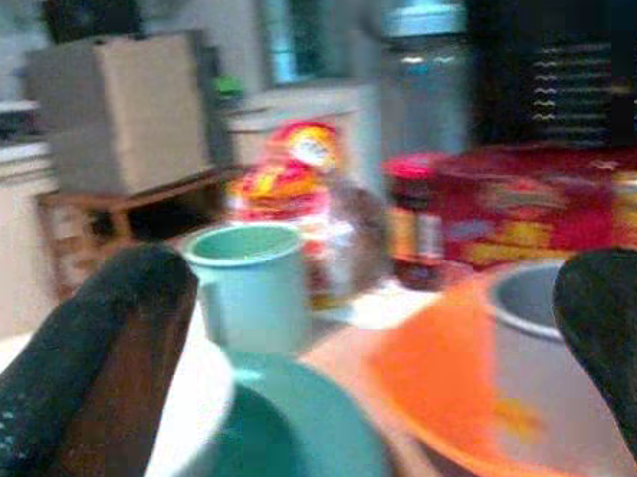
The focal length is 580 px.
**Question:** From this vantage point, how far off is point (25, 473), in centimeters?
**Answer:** 5.5 cm

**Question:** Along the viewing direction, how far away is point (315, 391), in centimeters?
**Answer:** 28.3 cm

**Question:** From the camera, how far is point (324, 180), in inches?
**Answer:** 18.0 in

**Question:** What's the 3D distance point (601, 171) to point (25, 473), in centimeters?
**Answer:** 33.7 cm

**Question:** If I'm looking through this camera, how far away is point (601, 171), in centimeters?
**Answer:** 32.8 cm

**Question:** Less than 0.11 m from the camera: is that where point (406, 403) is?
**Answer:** no

